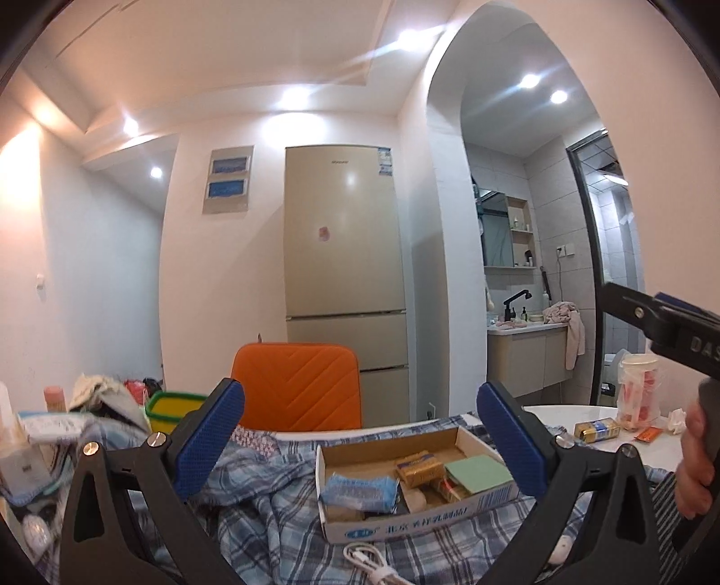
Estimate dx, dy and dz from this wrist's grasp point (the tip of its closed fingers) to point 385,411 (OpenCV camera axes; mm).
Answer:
(123, 470, 1054)

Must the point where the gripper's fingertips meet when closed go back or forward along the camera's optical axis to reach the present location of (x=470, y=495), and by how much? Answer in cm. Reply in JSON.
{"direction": "forward", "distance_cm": 10.5}

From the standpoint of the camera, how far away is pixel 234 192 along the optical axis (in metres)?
1.603

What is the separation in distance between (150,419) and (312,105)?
2131 mm

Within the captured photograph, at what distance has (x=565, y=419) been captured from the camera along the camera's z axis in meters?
0.427

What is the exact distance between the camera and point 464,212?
139.0cm

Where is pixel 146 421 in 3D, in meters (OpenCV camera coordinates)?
(-0.374, 0.214, 0.346)

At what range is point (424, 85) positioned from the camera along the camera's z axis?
1.304m

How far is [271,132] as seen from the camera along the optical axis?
166.4cm

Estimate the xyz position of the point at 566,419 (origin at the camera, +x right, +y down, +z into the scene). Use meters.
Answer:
(0.444, 0.253, 0.423)

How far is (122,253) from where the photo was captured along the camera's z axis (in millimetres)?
2253

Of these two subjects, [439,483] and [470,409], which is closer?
[439,483]

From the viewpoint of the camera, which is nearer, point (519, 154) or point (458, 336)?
point (458, 336)

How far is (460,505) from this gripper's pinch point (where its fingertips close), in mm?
240

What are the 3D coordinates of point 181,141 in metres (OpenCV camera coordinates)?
(-1.361, -1.220, 1.543)

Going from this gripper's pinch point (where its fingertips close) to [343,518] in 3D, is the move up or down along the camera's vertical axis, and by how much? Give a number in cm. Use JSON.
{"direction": "down", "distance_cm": 21.8}

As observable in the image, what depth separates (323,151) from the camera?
119.5 cm

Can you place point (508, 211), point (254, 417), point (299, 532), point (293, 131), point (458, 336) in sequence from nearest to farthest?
point (299, 532), point (254, 417), point (458, 336), point (293, 131), point (508, 211)

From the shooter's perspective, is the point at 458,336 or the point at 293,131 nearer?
the point at 458,336

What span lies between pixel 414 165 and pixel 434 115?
375 millimetres

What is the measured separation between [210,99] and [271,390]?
202.0 centimetres

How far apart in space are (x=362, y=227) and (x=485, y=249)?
115.3 centimetres

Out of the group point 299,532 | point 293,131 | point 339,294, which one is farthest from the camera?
point 293,131

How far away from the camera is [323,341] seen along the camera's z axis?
45.51 inches

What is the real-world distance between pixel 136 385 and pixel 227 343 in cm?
155.2

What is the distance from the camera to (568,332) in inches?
57.90

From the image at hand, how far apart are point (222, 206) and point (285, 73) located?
39.34 inches
